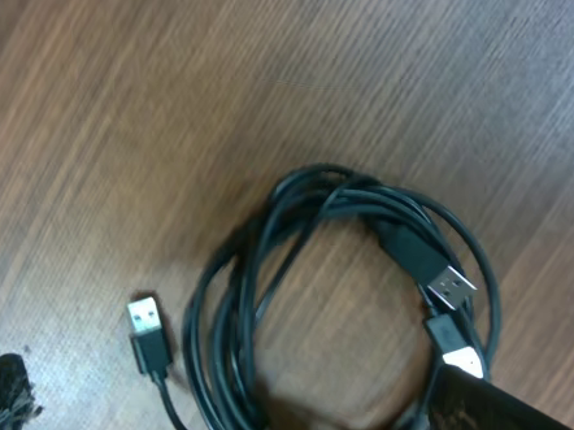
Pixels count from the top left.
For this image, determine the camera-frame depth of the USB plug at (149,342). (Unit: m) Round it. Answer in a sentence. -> In this image, the depth of the USB plug at (149,342) is roughly 0.18 meters.
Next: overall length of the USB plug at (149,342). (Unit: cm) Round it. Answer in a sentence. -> The estimated length of the USB plug at (149,342) is 3 centimeters.
